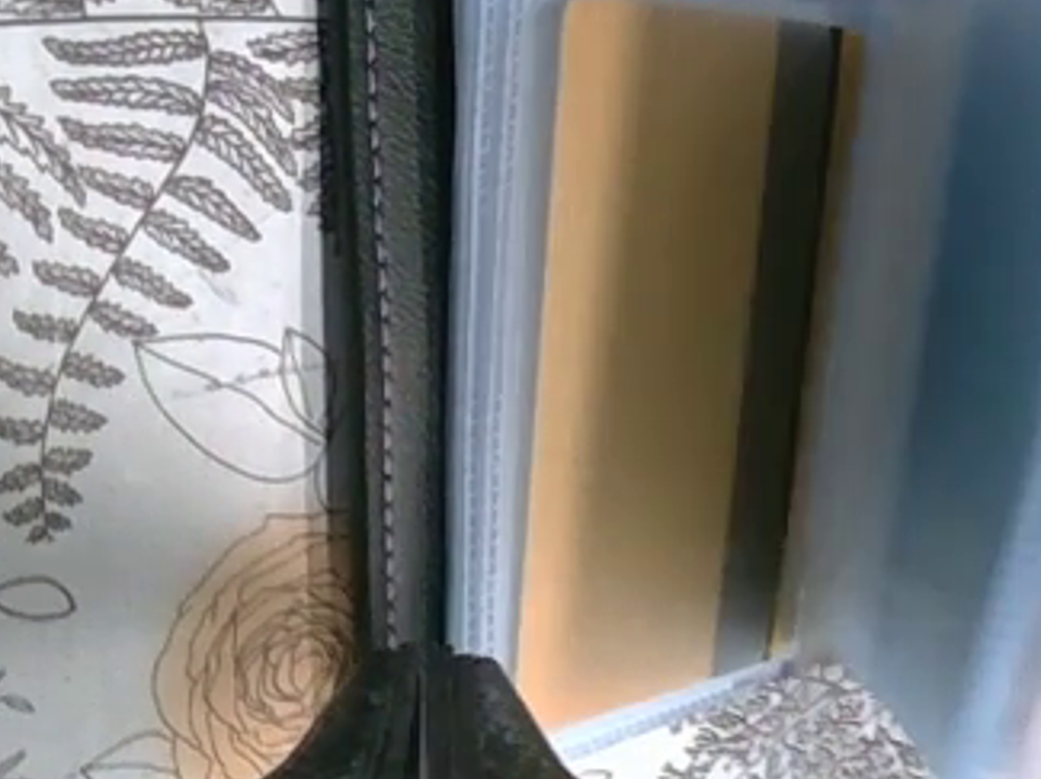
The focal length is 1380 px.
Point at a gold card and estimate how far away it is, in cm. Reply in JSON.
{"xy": [699, 94], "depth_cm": 16.6}
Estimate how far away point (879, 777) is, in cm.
23.7
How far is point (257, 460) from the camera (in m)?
0.15
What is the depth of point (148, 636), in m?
0.15
